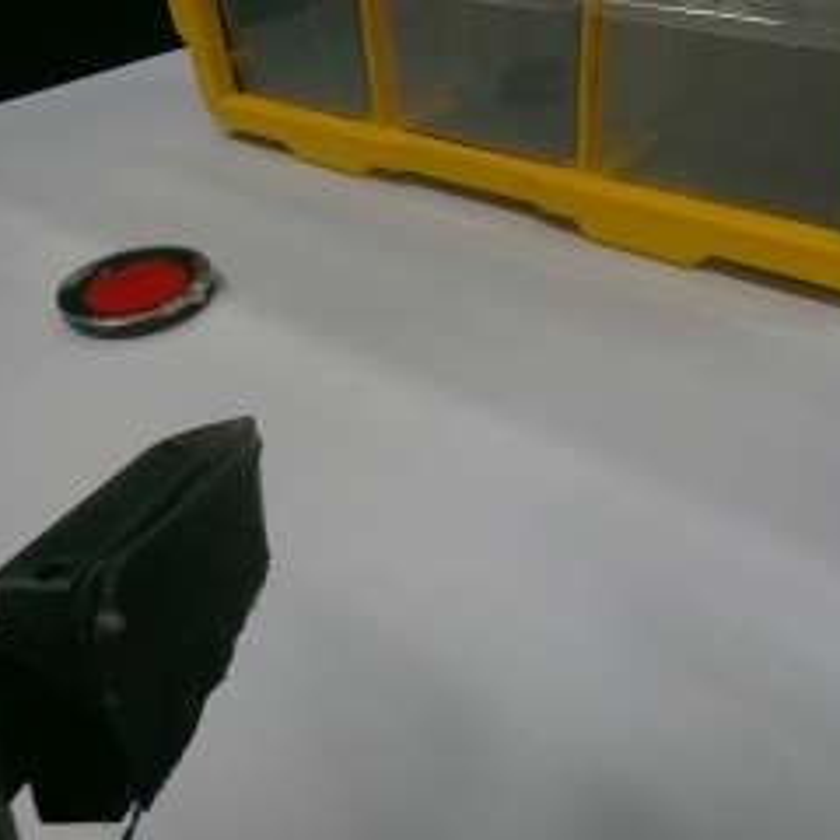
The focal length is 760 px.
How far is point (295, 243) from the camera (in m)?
0.35
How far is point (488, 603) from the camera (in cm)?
19.3
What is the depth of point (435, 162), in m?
0.37
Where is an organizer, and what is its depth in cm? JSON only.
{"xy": [733, 131], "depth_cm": 28.9}
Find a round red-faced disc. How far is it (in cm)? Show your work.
Pixel: (141, 288)
Edges: (59, 308), (210, 277)
Size in pixels = sqrt((210 - 59)^2 + (308 - 277)^2) = 154 px
Real size ≈ 5.9 cm
Distance = focal length * real size / size in pixels = 760 * 5.9 / 154 = 29.1 cm
